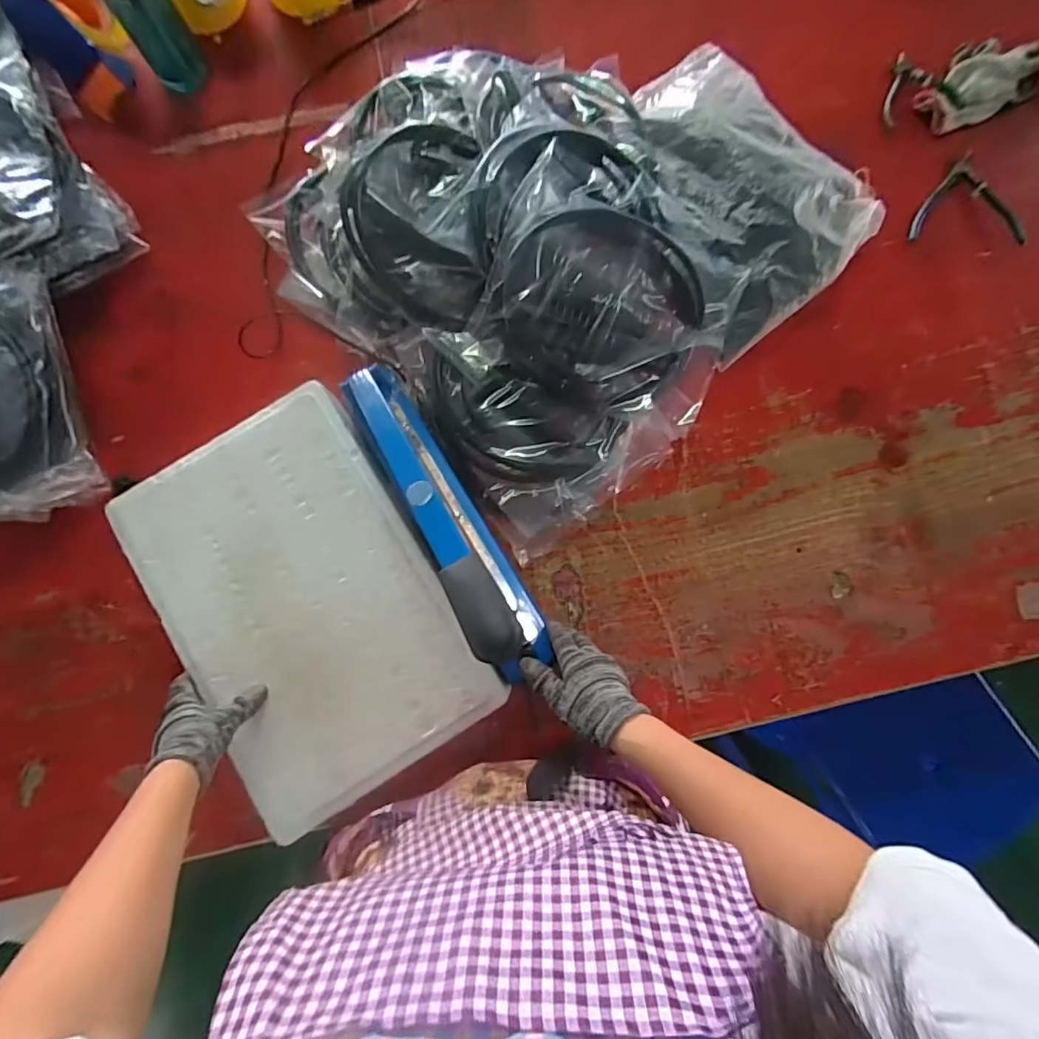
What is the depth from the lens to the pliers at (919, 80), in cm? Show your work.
Edges: (883, 123), (955, 91)
Real size across the view ≈ 10.6 cm
Size in the image = √((955 - 883)² + (123 - 91)²) = 79 px
Focal length ≈ 530 px
Distance from the camera = focal length × real size / size in the image = 530 × 10.6 / 79 = 71.1 cm
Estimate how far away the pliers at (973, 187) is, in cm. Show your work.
Edges: (906, 237), (1026, 237)
Real size across the view ≈ 15.7 cm
Size in the image = 1026 - 906 = 120 px
Distance from the camera = focal length × real size / size in the image = 530 × 15.7 / 120 = 69.3 cm
